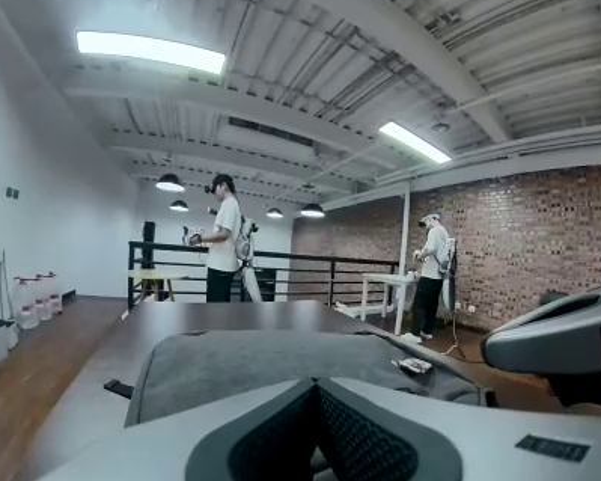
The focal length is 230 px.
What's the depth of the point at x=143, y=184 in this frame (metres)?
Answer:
5.47 m
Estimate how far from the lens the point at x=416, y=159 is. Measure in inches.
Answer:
165 in
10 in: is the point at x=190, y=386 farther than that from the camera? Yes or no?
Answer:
No
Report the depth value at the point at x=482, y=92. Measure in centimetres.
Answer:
196 cm
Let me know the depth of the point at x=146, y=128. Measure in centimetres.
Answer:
374 cm
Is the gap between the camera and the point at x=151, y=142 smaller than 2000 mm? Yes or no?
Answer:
No
